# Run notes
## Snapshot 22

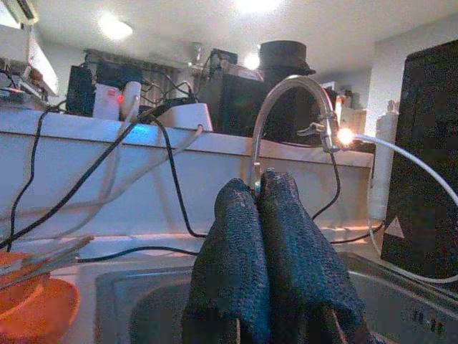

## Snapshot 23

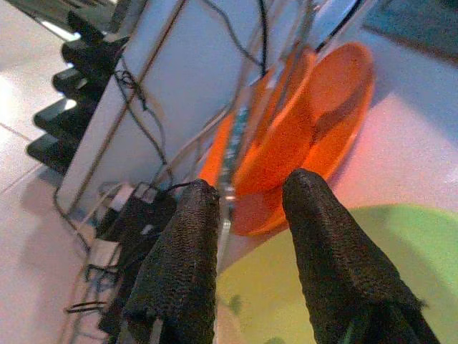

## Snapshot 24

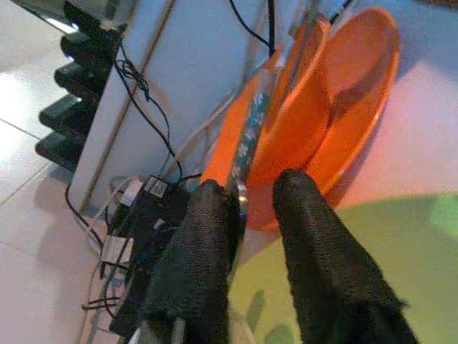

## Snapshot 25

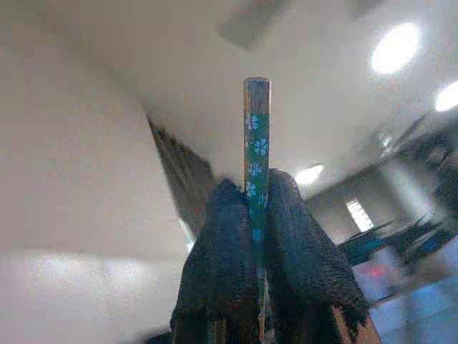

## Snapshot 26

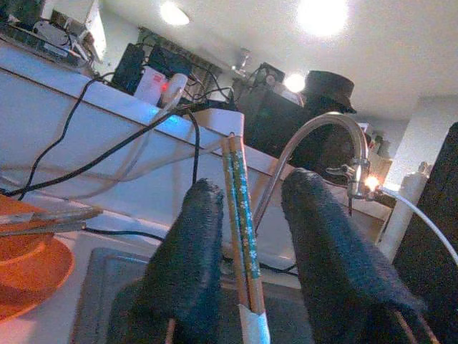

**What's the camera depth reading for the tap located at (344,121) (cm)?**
42.2

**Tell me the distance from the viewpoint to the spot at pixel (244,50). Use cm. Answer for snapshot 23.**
39.5

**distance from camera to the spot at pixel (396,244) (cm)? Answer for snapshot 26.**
59.3

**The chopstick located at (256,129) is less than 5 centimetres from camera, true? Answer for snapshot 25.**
No

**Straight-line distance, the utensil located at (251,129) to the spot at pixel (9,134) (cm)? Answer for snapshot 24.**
79.1

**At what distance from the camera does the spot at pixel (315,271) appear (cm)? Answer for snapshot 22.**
5.9

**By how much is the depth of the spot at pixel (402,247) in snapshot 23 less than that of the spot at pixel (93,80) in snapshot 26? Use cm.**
28.4

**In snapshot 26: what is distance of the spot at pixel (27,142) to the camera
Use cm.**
41.1

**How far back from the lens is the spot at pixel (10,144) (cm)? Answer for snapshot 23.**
67.0

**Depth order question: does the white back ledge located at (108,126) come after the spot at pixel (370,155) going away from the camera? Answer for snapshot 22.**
No

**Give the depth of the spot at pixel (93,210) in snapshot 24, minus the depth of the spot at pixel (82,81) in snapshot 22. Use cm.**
17.4

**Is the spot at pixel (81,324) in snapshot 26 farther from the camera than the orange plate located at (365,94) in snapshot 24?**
Yes

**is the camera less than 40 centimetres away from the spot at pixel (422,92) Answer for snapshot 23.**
Yes

